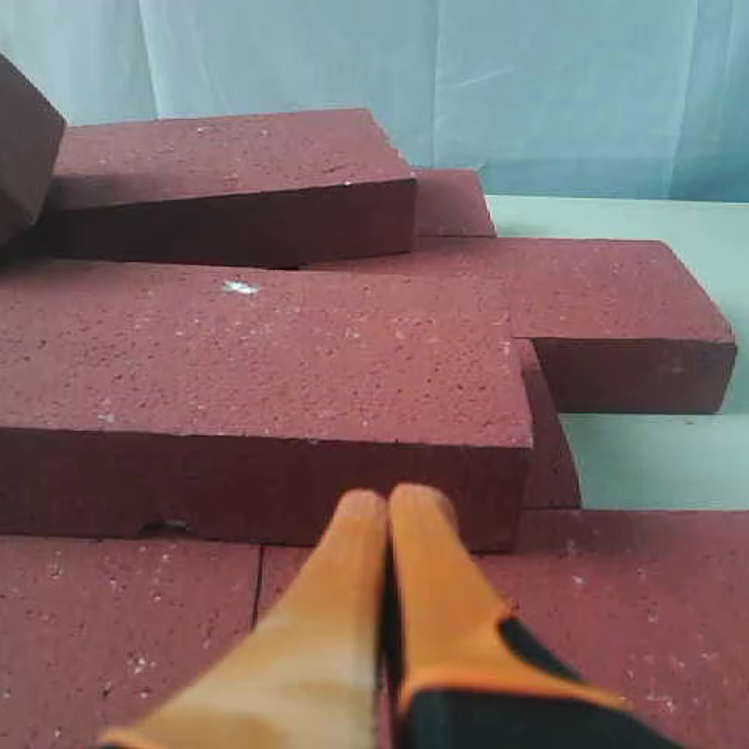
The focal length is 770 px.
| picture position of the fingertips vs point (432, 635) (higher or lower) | higher |
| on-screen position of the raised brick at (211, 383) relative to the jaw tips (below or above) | above |
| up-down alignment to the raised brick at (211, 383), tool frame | down 3.9 centimeters |
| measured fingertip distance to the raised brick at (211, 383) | 17.0 centimeters |
